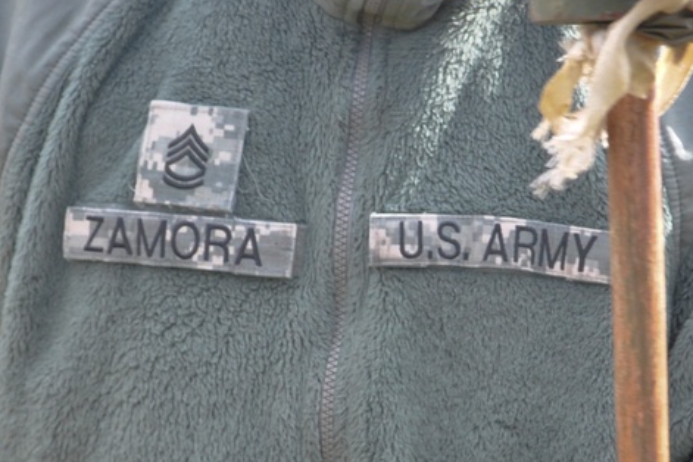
The distance between the lens and the name tape near (x=489, y=246) is 103.0cm.
Straight-line distance, the name tape near (x=489, y=246) to the spot at pixel (x=636, y=237): 35.0cm.
Measured point to point, the spot at pixel (x=314, y=428) and the spot at pixel (x=69, y=233) are 16.8cm apart.
Along the camera's viewing axis, the spot at pixel (x=328, y=321) is 104.4cm out.
